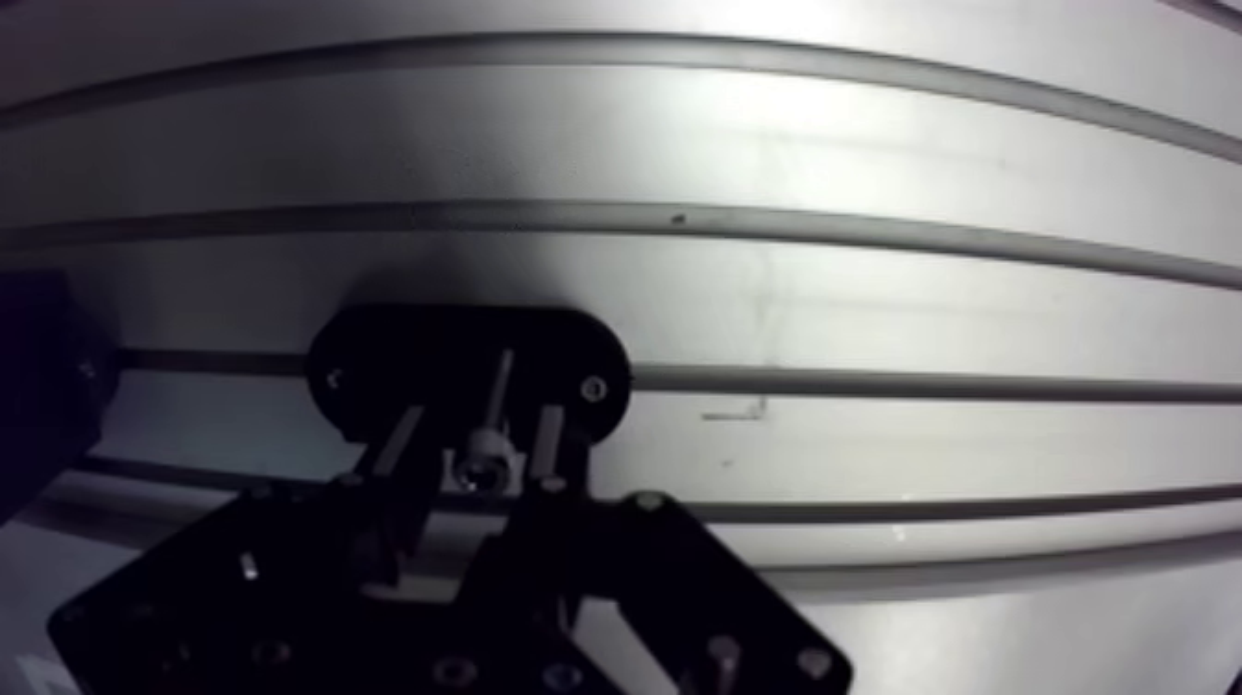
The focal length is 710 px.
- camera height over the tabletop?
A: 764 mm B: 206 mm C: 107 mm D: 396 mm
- B
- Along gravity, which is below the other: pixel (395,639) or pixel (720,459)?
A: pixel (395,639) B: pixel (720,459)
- B
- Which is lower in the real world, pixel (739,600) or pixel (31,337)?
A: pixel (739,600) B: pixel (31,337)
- B
